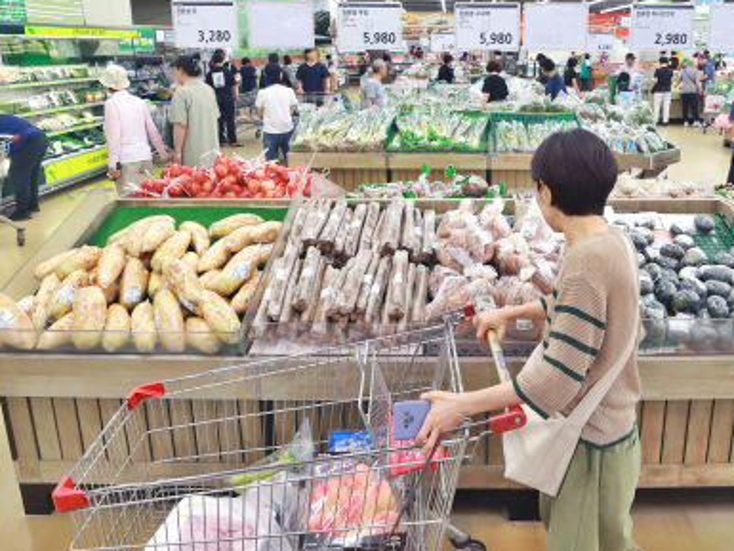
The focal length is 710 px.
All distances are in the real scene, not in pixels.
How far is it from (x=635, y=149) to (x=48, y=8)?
10.7 m

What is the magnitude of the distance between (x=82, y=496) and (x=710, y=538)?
2.27m

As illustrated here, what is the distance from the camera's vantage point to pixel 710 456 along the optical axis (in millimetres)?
2671

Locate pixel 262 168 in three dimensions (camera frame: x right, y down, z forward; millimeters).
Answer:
(-645, -671, 4523)

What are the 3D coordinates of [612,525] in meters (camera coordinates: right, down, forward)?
(0.66, 0.67, 1.85)

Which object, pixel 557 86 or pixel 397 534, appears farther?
pixel 557 86

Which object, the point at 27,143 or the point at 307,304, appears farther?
the point at 27,143

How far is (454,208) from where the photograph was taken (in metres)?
3.69

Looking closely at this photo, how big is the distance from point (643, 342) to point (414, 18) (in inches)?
1357

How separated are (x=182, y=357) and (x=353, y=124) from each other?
15.7 ft

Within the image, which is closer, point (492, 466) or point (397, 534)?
point (397, 534)

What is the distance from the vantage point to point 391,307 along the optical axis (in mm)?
2645

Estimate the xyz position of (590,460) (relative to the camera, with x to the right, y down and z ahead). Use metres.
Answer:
(0.57, 0.47, 1.77)

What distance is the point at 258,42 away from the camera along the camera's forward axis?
8.44 meters

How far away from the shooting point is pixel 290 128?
26.6ft

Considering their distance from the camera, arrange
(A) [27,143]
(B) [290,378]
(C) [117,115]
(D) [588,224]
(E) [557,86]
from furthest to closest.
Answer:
(E) [557,86], (A) [27,143], (C) [117,115], (B) [290,378], (D) [588,224]

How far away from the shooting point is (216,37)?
8224mm

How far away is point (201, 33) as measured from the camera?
8209mm

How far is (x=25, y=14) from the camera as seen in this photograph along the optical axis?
474 inches

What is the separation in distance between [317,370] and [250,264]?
2.21 feet

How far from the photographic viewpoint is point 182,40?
27.0 feet

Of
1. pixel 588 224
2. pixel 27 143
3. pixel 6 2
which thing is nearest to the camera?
pixel 588 224

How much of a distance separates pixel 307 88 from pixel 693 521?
32.3ft
